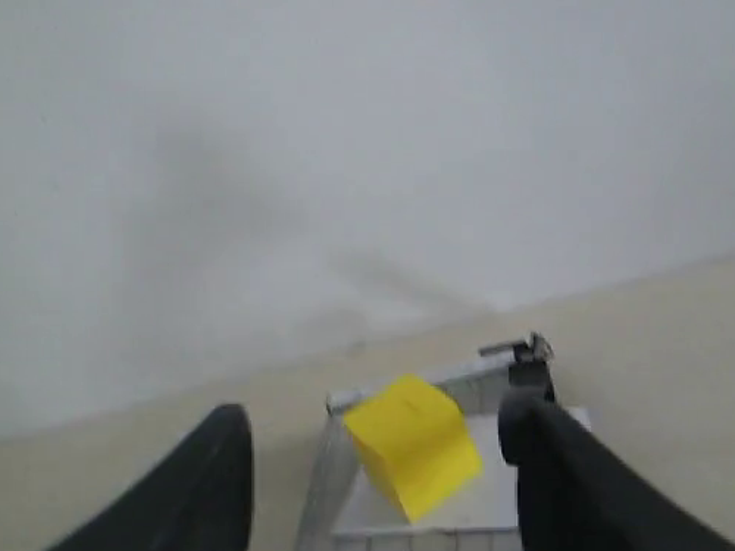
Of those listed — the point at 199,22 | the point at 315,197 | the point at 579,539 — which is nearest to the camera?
the point at 579,539

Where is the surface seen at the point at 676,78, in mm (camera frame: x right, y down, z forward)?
(265, -169, 613)

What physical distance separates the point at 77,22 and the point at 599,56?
46.3 cm

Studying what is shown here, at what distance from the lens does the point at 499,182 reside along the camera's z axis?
67.9cm

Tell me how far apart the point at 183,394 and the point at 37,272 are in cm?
20.9

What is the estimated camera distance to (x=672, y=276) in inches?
27.15

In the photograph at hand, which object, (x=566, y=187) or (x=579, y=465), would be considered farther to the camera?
(x=566, y=187)

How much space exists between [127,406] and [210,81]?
417 millimetres

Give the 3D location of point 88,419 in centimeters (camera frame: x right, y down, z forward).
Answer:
(-33.5, 17.3, 89.4)

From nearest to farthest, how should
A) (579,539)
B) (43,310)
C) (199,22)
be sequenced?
(579,539), (199,22), (43,310)

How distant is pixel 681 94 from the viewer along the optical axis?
0.619 metres

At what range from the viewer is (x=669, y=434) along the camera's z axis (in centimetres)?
51.0

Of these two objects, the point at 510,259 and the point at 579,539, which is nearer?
the point at 579,539

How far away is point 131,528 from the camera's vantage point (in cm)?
8.1

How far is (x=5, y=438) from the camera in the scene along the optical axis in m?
0.929

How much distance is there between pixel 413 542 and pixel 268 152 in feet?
1.281

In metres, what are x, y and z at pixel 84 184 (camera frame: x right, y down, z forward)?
(-0.283, -0.092, 0.738)

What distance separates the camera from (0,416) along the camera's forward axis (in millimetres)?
910

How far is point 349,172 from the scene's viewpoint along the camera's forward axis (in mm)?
694

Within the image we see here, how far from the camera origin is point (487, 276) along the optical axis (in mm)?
729

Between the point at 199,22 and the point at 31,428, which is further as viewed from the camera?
the point at 31,428

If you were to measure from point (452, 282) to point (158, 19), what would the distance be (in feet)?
1.216

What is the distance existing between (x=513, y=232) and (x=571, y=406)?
19.3 centimetres
